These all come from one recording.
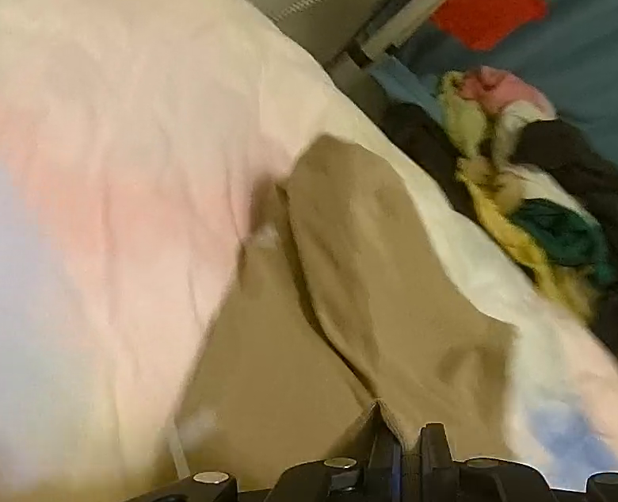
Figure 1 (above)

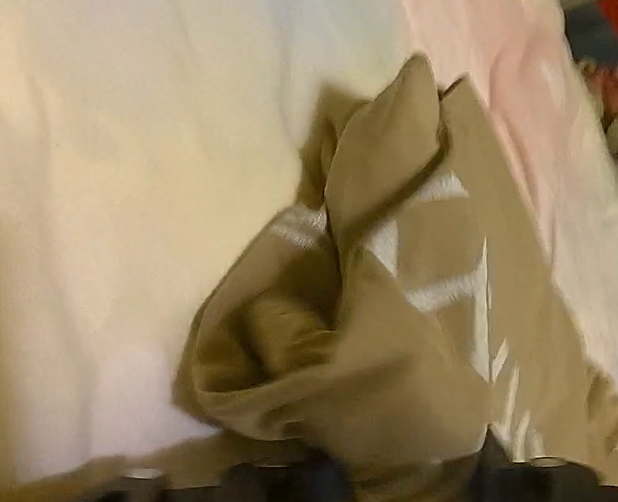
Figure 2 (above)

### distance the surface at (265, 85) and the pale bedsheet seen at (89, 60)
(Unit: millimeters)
roughly 63 mm

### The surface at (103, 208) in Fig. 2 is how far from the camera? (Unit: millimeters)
roughly 122 mm

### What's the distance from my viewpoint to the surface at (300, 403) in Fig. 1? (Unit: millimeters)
roughly 336 mm

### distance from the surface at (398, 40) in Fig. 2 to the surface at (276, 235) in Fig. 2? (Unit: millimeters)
roughly 145 mm

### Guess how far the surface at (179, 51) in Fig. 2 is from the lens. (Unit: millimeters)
roughly 149 mm

